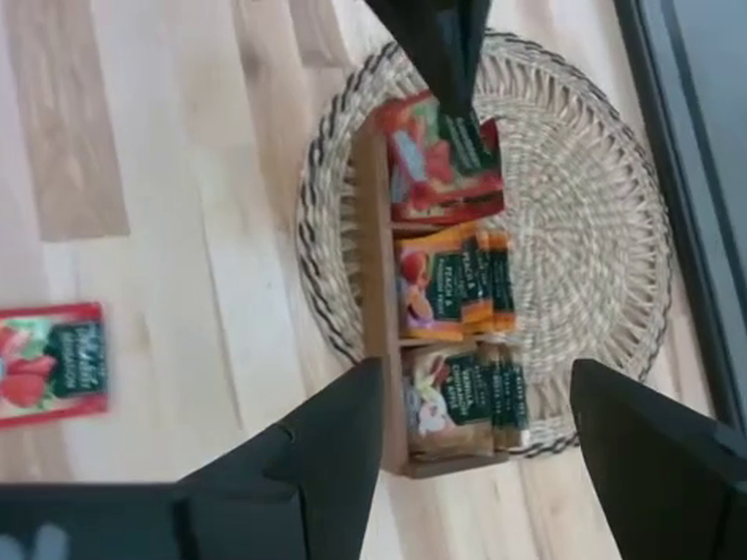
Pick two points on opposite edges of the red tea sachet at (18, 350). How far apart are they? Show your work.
Physical span ≈ 6.3 cm
Opposite edges: (15, 310), (24, 422)
Span in the image = √((24 − 15)² + (422 − 310)²) = 112 px
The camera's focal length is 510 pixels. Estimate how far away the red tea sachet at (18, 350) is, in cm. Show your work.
Depth = focal length × physical span / span in the image = 510 × 6.3 / 112 = 28.7 cm
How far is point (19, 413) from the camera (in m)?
0.280
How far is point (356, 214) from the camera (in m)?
0.380
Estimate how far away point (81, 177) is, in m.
0.311
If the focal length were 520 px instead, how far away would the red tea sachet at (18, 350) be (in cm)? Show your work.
Depth = focal length × physical span / span in the image = 520 × 6.3 / 112 = 29.2 cm
